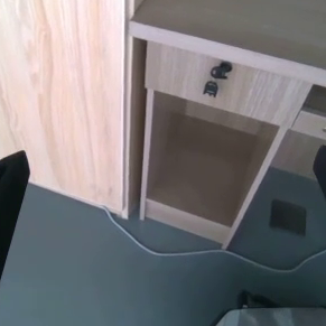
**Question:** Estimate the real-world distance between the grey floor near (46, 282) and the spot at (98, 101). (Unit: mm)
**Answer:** 580 millimetres

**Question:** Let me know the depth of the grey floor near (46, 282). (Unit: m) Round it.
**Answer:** 1.04 metres

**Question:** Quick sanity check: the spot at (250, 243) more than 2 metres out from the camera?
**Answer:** no

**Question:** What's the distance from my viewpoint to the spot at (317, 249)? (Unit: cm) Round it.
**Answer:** 119 centimetres

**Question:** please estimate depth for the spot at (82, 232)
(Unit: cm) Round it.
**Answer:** 116 centimetres

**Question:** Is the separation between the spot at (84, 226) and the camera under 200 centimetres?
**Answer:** yes

